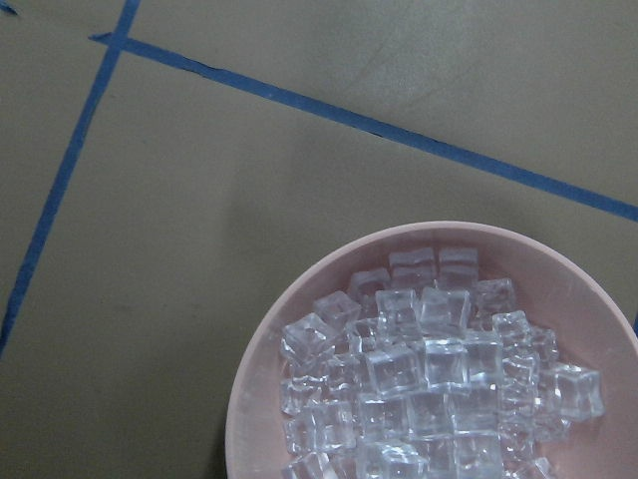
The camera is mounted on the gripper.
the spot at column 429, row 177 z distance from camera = 317 mm
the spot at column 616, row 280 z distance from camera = 315 mm
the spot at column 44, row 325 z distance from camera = 310 mm
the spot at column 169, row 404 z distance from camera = 307 mm
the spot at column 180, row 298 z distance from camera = 311 mm
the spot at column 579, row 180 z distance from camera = 318 mm
